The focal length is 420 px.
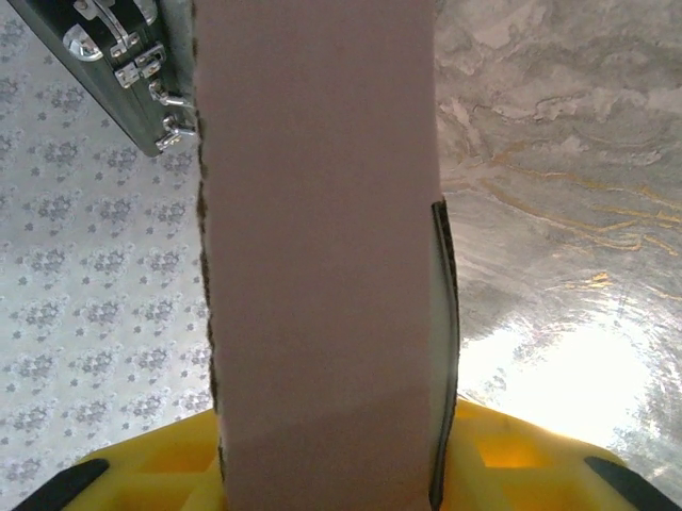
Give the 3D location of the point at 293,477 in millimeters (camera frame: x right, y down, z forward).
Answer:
(-7, 31, 58)

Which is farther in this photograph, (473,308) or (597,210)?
(473,308)

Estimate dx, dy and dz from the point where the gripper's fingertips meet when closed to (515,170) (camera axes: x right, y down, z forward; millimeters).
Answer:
(53, -62, 35)

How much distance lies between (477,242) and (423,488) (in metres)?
0.131

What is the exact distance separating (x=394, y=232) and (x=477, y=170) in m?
0.098

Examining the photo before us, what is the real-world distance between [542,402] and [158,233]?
0.650 metres

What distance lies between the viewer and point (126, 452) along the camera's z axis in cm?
6.7

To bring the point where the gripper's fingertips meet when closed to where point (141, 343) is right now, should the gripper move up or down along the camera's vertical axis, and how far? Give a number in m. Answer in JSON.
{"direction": "down", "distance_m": 0.117}

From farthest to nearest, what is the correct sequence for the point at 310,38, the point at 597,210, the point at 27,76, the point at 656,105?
the point at 27,76 > the point at 597,210 > the point at 656,105 > the point at 310,38

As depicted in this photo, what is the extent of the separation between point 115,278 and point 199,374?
22.5 cm

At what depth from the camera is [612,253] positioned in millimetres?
121

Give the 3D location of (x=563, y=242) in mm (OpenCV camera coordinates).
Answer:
(72, -5, 135)

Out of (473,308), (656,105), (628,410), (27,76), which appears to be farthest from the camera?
(27,76)

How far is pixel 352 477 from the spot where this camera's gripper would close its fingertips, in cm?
3.4

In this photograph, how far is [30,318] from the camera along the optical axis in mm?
662

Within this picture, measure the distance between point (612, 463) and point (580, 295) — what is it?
99 mm

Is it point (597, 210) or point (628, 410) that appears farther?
point (628, 410)

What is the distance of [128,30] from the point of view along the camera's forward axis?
264 mm

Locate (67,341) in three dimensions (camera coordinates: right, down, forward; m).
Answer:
(-0.455, 0.141, 0.683)

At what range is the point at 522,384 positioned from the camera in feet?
0.856

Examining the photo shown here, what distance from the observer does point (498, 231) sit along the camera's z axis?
160 mm

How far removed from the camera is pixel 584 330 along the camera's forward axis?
16.1 centimetres

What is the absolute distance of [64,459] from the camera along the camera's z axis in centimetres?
69.7

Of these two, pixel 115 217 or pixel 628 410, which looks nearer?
pixel 628 410

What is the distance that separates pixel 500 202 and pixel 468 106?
3.8cm

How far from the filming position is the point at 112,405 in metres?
0.715

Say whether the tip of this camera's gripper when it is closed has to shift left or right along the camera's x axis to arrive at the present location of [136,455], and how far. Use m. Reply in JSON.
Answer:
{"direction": "left", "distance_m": 0.034}
